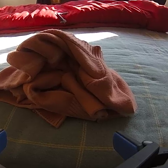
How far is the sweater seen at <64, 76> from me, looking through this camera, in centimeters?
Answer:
33.9 centimeters
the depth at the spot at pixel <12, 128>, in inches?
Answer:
11.7 inches
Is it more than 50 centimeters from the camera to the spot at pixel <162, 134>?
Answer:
no
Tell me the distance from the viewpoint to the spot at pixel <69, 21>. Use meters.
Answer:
0.961 meters
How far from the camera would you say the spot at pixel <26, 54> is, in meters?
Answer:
0.309 meters
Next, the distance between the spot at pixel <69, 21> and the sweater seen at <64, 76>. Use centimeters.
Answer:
72.4 centimeters
